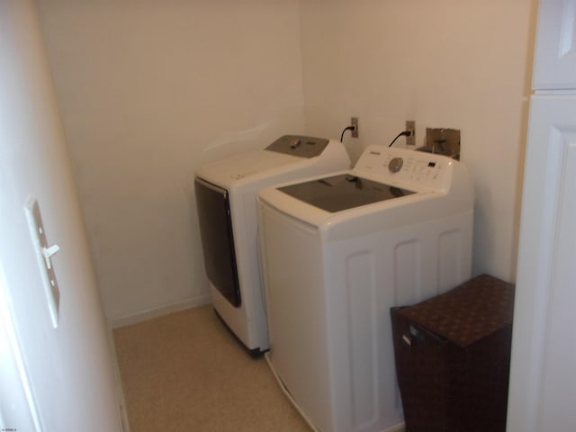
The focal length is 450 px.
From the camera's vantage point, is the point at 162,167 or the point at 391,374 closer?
the point at 391,374

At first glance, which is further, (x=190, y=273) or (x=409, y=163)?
(x=190, y=273)

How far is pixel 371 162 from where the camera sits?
6.39 ft

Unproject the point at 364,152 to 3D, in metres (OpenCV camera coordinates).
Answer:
(0.35, -0.29, 2.02)

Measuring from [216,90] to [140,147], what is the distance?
21.2 inches

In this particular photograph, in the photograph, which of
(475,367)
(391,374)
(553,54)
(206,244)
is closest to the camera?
(553,54)

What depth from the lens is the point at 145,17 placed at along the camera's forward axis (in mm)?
2340

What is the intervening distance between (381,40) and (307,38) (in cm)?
71

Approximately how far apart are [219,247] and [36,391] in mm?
1853

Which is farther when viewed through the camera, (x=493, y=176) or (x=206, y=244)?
(x=206, y=244)

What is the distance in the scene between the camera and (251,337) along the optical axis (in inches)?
86.5

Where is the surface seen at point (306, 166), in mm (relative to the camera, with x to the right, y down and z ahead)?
(86, -232, 2068)

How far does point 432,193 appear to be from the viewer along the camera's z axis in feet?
5.14

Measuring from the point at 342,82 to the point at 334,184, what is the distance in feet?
2.69

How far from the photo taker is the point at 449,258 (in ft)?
5.38

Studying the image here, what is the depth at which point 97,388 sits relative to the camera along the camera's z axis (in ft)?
3.26

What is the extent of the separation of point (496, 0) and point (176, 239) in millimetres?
2021

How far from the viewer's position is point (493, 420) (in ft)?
4.72

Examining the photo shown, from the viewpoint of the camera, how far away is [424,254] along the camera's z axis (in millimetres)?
1575

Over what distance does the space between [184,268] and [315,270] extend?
1.52 m

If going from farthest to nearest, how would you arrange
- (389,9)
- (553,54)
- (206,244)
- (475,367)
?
(206,244), (389,9), (475,367), (553,54)

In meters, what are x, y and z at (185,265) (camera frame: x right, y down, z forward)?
(-0.63, 0.30, 2.76)

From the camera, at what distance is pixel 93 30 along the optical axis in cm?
226
